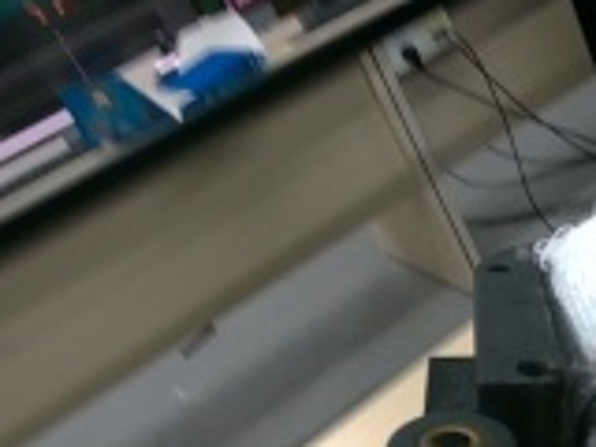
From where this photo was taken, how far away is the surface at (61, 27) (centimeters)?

about 306.2 centimeters

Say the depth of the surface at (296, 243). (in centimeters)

about 198.9 centimeters

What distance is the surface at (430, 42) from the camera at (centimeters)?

about 200.6 centimeters

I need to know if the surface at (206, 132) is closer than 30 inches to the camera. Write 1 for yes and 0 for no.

0

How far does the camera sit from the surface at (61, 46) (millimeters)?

about 3075 millimeters

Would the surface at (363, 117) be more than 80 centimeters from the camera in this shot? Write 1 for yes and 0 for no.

1

